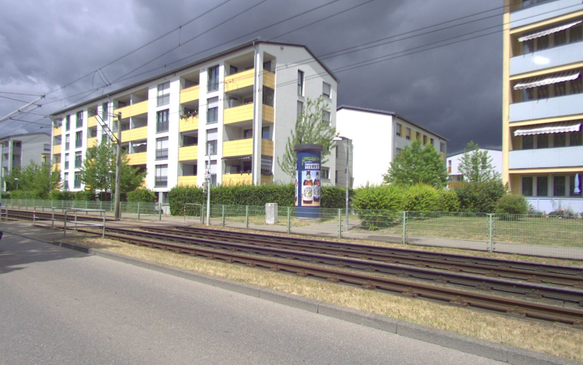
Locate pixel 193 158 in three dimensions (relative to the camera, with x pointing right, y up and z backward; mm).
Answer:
(-9064, 2190, -33400)

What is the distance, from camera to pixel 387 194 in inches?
649

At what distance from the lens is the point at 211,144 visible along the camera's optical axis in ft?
106

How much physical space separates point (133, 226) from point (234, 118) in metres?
15.1

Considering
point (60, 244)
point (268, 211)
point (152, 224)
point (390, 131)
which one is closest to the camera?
point (60, 244)

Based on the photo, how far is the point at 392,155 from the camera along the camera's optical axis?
40837 mm

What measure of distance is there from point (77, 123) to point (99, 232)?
43985mm

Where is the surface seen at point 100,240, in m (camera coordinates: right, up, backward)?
(-5.97, -1.77, -11.05)

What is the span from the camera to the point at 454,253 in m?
10.1

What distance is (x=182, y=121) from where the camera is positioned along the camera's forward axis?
1362 inches

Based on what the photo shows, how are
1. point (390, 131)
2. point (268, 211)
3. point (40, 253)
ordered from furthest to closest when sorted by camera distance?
1. point (390, 131)
2. point (268, 211)
3. point (40, 253)

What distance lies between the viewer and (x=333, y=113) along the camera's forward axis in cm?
3790

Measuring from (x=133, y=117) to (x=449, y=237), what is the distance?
37374 millimetres

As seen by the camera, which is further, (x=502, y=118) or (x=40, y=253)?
(x=502, y=118)

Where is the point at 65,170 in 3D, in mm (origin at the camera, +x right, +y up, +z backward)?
(-32931, 1783, -51212)

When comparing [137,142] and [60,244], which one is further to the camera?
[137,142]

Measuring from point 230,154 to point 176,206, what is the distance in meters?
6.10

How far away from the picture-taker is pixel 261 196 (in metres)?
23.9

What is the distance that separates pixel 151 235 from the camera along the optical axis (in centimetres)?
1405

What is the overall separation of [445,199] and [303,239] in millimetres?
10864

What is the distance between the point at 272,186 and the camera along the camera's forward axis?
27.2m

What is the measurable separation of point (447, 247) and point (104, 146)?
36809 millimetres

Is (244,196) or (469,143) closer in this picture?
(244,196)
